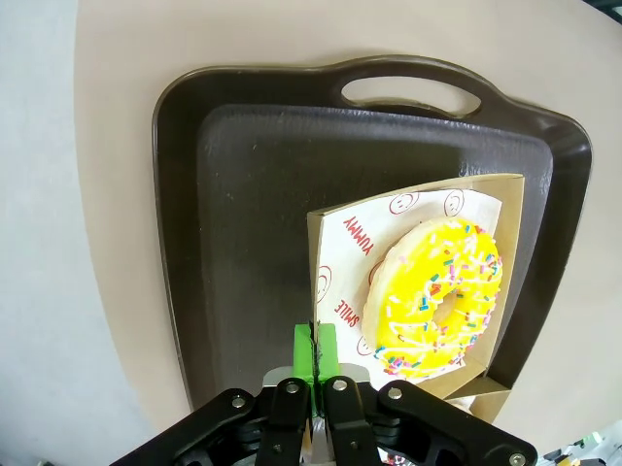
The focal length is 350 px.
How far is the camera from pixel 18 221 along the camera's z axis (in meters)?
1.110

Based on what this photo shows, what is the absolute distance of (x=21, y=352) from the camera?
137.8cm

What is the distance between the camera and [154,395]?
286mm

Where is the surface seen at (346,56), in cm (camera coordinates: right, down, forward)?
(2.1, -10.8, 19.0)

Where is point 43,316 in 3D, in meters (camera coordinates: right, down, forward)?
(-1.267, 0.371, 1.296)

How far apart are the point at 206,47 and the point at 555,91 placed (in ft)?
0.796

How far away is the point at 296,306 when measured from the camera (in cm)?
24.8

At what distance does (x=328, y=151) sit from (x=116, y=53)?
5.99 inches

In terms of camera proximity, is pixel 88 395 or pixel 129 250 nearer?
pixel 129 250

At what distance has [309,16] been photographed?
0.179 meters

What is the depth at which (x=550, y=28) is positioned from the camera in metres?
0.180

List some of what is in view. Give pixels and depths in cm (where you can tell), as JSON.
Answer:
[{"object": "yellow-iced ring donut", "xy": [437, 296]}, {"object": "shallow brown cardboard box", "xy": [512, 208], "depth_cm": 18.6}]

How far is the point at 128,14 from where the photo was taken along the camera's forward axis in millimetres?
169

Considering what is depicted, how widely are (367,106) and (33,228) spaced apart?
1.501 metres

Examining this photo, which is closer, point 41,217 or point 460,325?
point 460,325

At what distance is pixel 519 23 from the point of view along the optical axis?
0.591ft

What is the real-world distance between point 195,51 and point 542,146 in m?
0.243

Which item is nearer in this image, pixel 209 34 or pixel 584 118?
pixel 209 34
